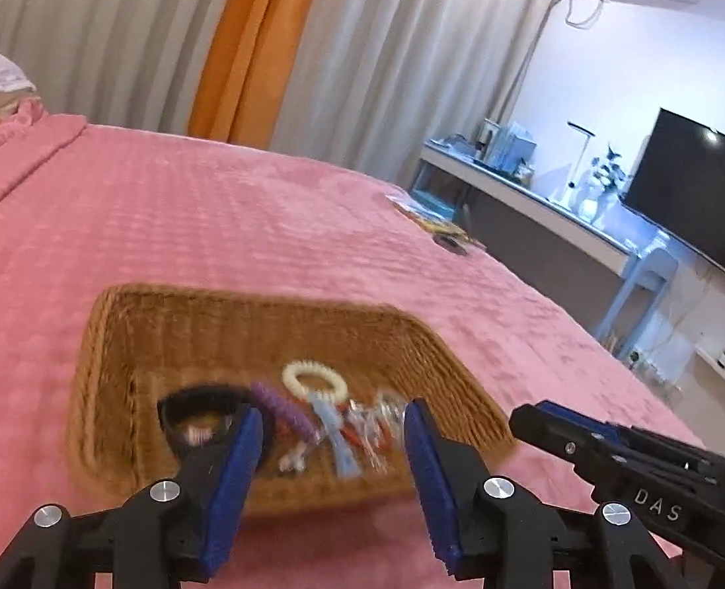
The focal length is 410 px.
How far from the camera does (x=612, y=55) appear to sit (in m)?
1.650

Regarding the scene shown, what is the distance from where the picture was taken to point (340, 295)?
0.514 m

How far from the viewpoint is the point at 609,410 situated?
505 millimetres

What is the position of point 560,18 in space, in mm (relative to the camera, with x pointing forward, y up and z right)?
(1923, 1757, 1289)

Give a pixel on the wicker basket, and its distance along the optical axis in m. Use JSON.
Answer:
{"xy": [118, 398], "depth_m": 0.218}

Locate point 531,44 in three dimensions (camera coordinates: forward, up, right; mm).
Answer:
(2097, 1608, 1109)

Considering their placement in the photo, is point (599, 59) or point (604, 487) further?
point (599, 59)

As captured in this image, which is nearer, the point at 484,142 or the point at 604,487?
the point at 604,487

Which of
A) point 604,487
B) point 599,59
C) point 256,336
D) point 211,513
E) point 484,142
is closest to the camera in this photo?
point 211,513

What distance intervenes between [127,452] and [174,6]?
1.918m

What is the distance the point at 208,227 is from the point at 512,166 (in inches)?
81.41

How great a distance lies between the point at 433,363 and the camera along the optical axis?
1.175ft

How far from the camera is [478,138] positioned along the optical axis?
7.702 feet

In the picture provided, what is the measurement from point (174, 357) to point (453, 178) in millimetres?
2384

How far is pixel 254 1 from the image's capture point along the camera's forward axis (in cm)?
147.7

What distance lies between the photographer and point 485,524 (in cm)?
7.1

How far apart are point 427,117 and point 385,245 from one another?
1.712 m

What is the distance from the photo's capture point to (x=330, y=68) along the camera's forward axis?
1.820 meters
